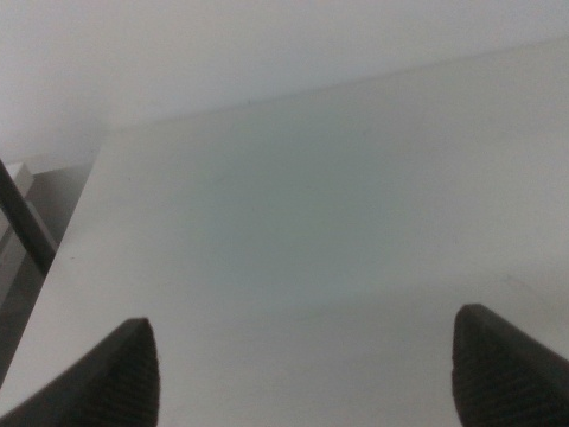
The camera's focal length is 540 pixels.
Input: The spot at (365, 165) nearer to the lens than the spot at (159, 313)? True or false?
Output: false
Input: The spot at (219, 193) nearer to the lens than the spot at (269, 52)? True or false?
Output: true
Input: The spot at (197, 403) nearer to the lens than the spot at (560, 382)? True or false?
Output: false
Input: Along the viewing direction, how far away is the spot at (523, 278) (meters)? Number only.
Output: 0.340
